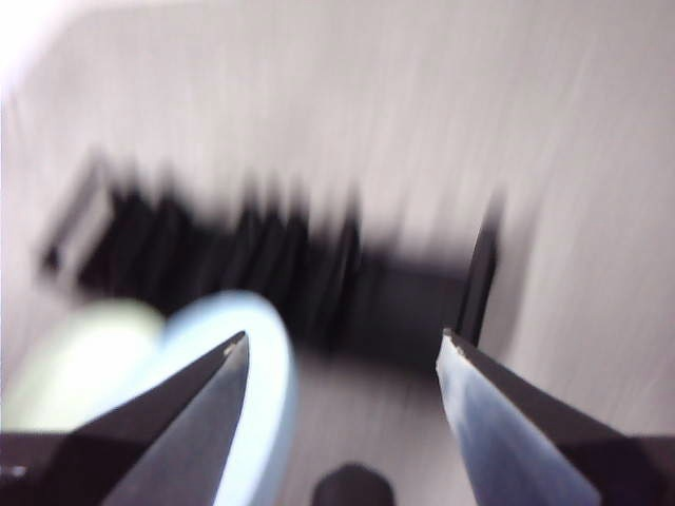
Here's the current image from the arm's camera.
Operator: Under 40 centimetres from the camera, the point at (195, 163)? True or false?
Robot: False.
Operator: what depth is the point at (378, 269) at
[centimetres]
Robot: Approximately 41.9 centimetres.
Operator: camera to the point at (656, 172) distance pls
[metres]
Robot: Approximately 0.394 metres.
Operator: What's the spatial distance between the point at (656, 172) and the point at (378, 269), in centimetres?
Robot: Approximately 24.3 centimetres.
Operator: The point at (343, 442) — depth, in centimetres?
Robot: Approximately 36.4 centimetres.
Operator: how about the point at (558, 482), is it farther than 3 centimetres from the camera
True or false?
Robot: True.
